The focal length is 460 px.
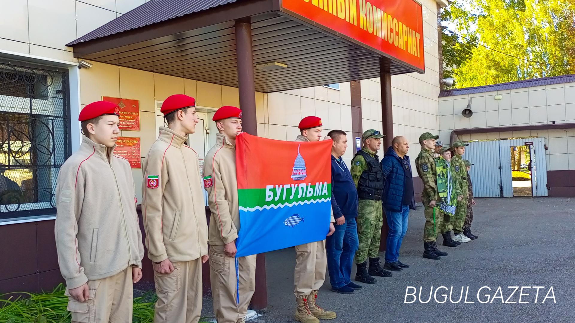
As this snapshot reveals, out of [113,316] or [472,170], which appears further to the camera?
[472,170]

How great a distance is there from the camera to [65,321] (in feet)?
13.3

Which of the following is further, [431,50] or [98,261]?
[431,50]

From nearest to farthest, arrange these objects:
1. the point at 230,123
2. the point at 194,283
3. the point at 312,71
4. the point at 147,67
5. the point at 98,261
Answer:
1. the point at 98,261
2. the point at 194,283
3. the point at 230,123
4. the point at 147,67
5. the point at 312,71

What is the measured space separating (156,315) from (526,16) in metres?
31.4

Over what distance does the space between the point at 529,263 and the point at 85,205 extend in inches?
251

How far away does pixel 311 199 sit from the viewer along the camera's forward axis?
4957 millimetres

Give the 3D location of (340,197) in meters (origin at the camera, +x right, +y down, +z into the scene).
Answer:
(0.64, 0.44, 5.54)

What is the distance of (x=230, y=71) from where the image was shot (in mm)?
7129

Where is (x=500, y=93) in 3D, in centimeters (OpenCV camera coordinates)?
(845, -269, 1812)

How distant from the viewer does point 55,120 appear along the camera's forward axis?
551cm

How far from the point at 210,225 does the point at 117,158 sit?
3.90ft

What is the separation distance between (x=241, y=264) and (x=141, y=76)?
363 cm

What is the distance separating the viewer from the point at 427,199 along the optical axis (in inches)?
302

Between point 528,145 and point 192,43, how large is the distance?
1592 cm

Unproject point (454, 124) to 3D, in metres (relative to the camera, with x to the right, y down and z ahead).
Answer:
(6.97, -1.54, 19.03)

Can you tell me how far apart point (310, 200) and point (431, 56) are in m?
15.7

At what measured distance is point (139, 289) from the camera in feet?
19.2

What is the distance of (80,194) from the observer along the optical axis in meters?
2.78

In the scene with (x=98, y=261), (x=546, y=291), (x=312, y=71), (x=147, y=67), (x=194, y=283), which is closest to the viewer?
(x=98, y=261)

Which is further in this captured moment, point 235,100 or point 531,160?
point 531,160

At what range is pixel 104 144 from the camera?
300 centimetres

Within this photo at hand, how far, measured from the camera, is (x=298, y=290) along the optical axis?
4582 mm
